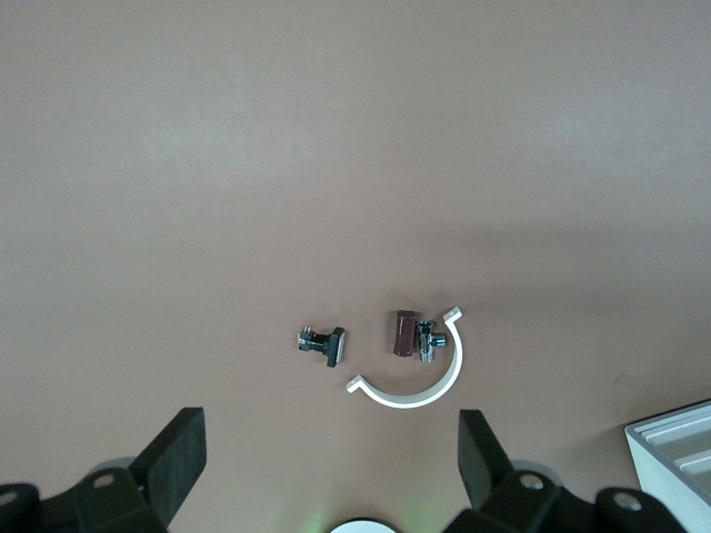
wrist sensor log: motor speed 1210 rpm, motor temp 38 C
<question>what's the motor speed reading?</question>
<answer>1210 rpm</answer>
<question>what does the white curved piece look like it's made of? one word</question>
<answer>Plastic</answer>
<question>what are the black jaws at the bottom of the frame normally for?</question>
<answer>Gripping and picking up objects</answer>
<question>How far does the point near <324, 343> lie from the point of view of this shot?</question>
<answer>61.2 centimetres from the camera.</answer>
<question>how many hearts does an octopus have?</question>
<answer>An octopus has three hearts.</answer>
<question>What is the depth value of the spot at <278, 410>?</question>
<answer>65.7 centimetres or so.</answer>
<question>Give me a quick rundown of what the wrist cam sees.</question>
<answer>A few small parts sit on a plain beige-brown surface: a white curved piece, a dark brown cylinder and two dark fittings with shiny parts. Black gripper fingers show at the bottom left and bottom right. Part of a pale container is at the right edge.</answer>
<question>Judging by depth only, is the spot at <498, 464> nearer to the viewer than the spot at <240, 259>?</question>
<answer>Yes</answer>
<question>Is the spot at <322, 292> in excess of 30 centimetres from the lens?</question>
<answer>Yes</answer>
